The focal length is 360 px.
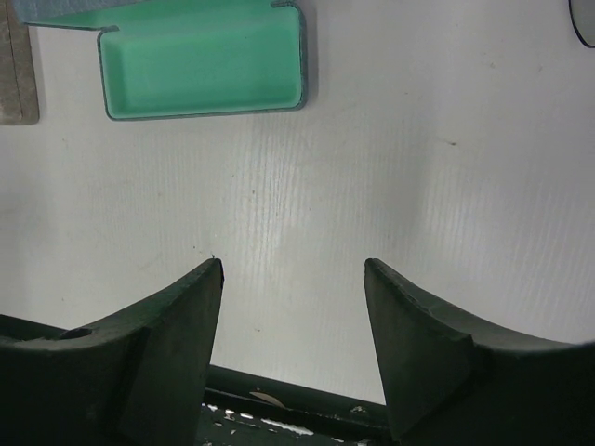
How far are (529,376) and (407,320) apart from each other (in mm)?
45

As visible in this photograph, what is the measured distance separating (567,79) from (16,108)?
40.3cm

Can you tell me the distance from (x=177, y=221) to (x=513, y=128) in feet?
0.838

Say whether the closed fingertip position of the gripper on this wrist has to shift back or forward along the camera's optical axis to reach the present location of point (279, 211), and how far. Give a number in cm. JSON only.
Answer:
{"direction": "forward", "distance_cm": 12.8}

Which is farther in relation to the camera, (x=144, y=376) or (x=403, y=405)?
(x=403, y=405)

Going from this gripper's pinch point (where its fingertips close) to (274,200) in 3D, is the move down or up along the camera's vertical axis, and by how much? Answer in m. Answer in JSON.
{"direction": "up", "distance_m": 0.035}

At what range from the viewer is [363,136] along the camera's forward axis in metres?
0.249

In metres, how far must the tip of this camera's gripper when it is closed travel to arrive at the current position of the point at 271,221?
0.134

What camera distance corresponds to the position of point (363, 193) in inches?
10.14

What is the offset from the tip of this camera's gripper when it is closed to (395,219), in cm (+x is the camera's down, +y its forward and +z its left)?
(-2.0, 10.6, -7.1)

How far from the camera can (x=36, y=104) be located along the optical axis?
12.44 inches

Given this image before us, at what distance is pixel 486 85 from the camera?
0.732ft

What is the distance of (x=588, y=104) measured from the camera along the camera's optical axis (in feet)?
0.693

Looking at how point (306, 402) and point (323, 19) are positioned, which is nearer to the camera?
point (323, 19)

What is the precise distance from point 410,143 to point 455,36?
69 mm

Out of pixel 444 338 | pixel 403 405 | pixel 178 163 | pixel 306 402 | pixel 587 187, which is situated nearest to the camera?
pixel 444 338

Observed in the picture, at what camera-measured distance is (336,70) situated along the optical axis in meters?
0.245

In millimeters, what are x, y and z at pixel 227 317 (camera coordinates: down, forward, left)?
(80, 311, 60)

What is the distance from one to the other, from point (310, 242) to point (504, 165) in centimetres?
14.0

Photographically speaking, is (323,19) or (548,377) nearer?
(548,377)

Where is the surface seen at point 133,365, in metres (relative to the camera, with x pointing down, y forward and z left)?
(0.027, 0.068, 0.031)

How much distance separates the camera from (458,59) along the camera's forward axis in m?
0.225

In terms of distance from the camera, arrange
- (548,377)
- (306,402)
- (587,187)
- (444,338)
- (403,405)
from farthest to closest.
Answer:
(306,402) > (587,187) > (403,405) > (444,338) > (548,377)

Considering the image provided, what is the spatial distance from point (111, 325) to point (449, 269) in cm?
22.7

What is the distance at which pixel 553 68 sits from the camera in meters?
0.212

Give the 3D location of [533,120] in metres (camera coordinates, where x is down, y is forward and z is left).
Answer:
(-0.064, 0.220, -0.145)

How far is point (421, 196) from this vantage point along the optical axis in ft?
0.812
